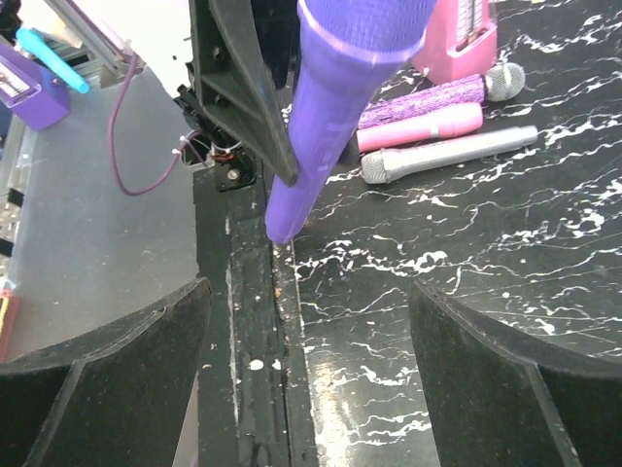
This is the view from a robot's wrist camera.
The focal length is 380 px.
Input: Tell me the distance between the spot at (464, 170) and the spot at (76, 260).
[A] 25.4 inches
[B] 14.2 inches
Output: A
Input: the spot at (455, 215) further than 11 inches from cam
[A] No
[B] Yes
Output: B
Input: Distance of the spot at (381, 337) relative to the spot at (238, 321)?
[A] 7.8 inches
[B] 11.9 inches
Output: A
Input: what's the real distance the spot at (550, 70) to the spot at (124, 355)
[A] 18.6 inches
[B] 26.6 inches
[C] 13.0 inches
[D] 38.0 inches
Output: B
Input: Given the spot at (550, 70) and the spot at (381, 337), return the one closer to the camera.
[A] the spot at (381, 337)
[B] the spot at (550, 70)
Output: A
